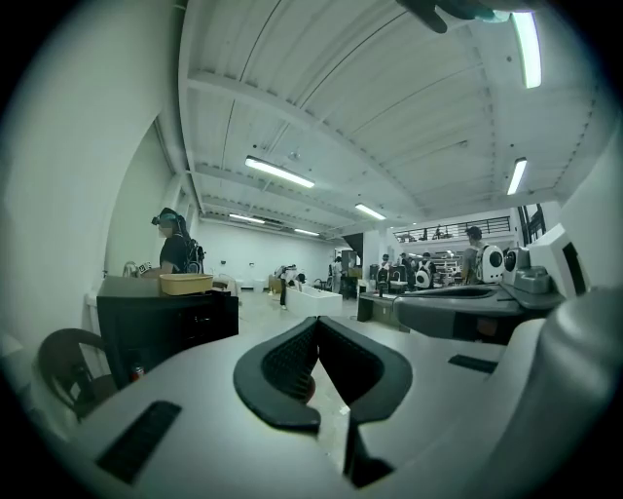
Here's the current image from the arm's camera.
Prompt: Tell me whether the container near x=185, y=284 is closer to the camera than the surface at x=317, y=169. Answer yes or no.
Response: yes

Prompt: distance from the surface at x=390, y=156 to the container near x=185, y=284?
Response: 2.64 meters

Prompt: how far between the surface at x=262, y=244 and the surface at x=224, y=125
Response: 3.84 meters

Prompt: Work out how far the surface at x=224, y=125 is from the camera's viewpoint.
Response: 1.40 meters

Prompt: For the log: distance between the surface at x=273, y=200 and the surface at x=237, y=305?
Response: 3.67 meters

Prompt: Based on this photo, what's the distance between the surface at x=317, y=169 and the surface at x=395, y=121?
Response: 1.44 meters

